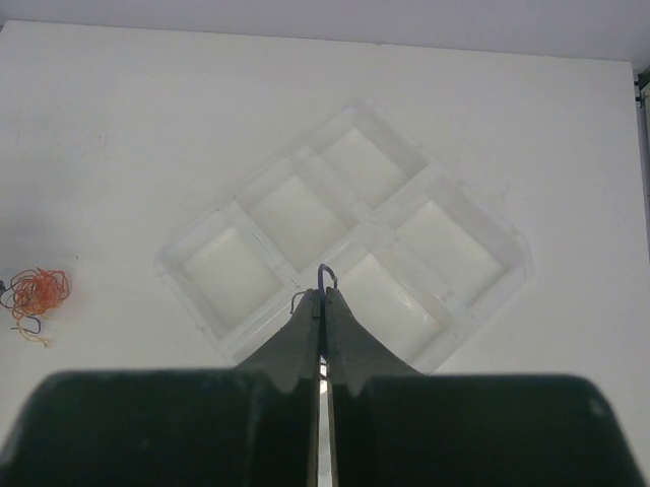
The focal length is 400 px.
* **point column 164, row 294 distance from viewpoint:** 56.0 cm
* **range to point column 526, row 366:** 50.1 cm
* **point column 574, row 346 z-depth:** 50.5 cm
